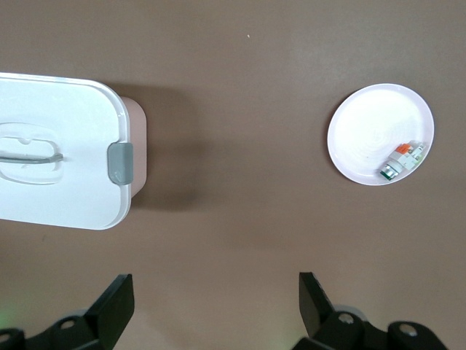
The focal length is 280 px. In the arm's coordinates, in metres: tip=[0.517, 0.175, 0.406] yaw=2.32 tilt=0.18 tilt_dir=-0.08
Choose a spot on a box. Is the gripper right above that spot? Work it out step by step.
Box: pixel (59, 152)
Where the gripper would land: (254, 157)
Gap right in the picture ~ -0.298 m
Gap up in the picture ~ 0.032 m
Picture right, in the arm's axes = (cos(yaw), sin(yaw)) = (cos(2.32), sin(2.32)) = (-0.681, 0.732)
Picture up, in the arm's axes = (-sin(yaw), cos(yaw)) = (-0.732, -0.681)
Move = gap right * picture right + gap up * picture up = -0.298 * (-0.681, 0.732) + 0.032 * (-0.732, -0.681) = (0.180, -0.240) m
New position = tip + move = (0.517, 0.175) + (0.180, -0.240) = (0.697, -0.065) m
Distance to move = sqrt(0.180**2 + (-0.240)**2) = 0.300 m
Lined up (within 0.02 m)? 0.300 >= 0.02, so no
